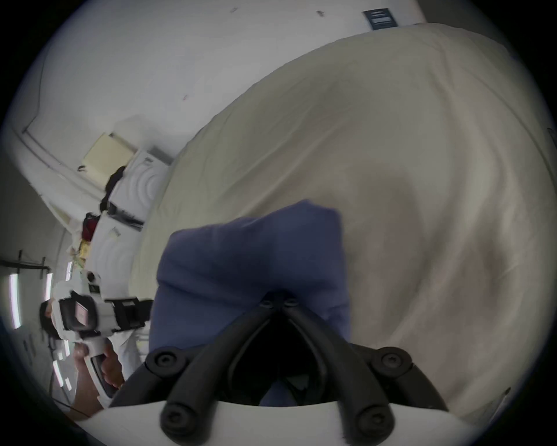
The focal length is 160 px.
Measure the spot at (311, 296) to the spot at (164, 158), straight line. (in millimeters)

Approx. 1814 millimetres.

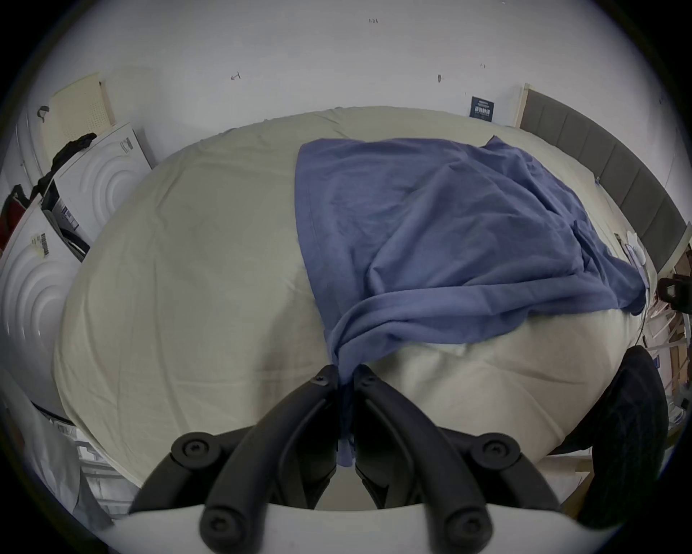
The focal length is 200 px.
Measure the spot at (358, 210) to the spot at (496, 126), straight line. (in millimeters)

Approx. 1071 millimetres.

